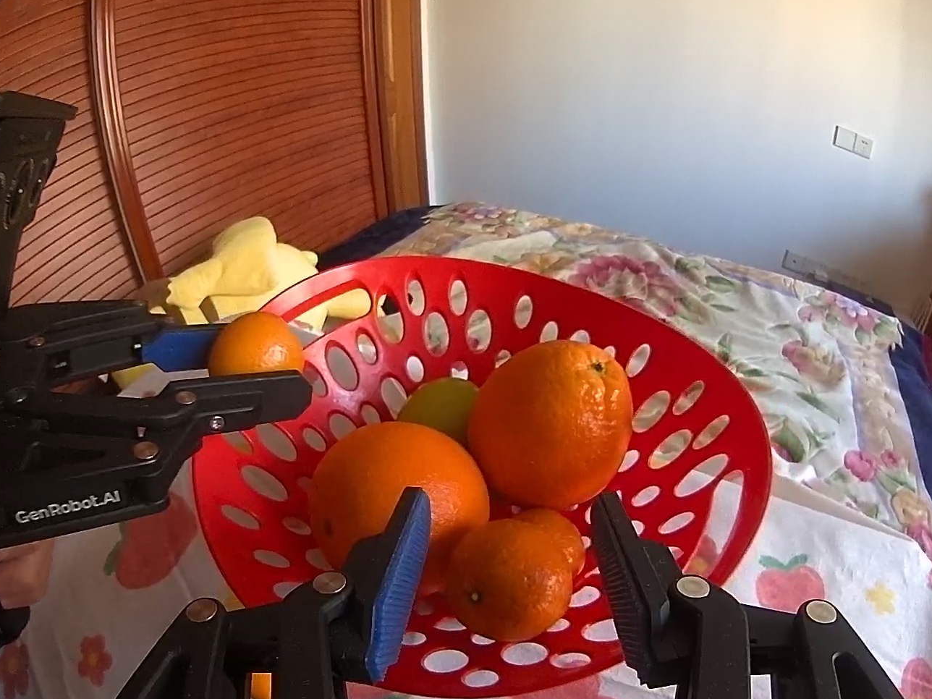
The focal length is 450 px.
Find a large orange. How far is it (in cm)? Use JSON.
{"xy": [551, 415], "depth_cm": 18.2}
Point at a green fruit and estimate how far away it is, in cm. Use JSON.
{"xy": [443, 402], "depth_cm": 24.2}
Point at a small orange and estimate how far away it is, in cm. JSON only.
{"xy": [258, 340], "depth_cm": 14.2}
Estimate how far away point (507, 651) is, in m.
0.134
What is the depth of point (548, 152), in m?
1.843
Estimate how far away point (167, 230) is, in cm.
61.6
